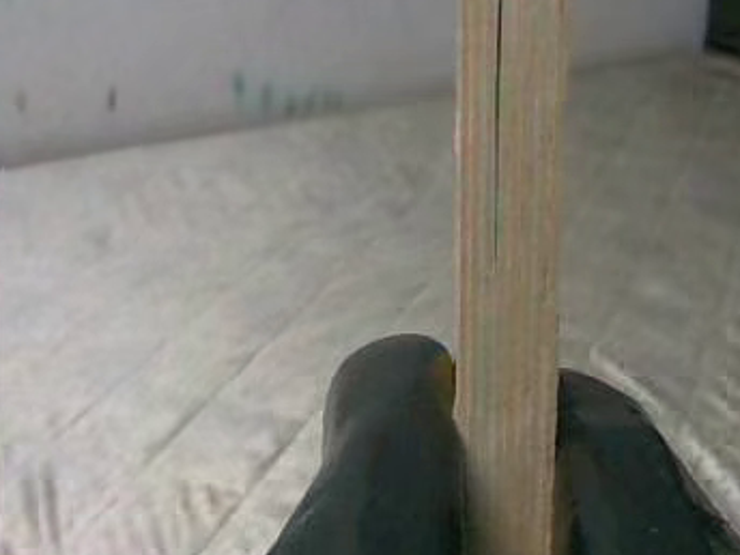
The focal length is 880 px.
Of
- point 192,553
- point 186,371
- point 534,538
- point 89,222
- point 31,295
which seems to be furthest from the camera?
point 89,222

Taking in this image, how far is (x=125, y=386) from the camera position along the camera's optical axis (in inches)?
31.41

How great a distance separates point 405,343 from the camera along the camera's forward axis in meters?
0.094

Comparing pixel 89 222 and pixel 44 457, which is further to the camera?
pixel 89 222

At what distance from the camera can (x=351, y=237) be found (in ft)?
3.354

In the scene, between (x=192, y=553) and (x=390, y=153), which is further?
(x=390, y=153)

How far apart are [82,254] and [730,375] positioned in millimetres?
710

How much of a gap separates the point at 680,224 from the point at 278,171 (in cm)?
53.1

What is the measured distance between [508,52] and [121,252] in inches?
39.04

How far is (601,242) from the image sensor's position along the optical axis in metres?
0.982

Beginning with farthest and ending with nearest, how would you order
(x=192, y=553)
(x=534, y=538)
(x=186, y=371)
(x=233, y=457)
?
(x=186, y=371) > (x=233, y=457) > (x=192, y=553) > (x=534, y=538)

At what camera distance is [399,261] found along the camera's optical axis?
3.175 ft

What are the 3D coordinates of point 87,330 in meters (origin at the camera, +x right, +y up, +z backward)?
(-0.278, -0.053, -0.884)

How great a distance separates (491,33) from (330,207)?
102.3 cm

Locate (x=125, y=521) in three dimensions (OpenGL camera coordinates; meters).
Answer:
(-0.179, -0.180, -0.647)

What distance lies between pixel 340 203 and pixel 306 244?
11.2 cm

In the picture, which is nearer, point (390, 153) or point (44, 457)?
point (44, 457)

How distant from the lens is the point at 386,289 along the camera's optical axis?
3.009 feet

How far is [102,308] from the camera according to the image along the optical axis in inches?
36.22

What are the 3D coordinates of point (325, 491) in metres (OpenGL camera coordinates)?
(-0.004, -0.018, -0.073)

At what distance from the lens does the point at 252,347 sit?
0.840 meters

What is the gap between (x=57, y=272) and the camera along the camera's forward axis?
99.6 centimetres

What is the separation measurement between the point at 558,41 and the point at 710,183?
1.114 metres
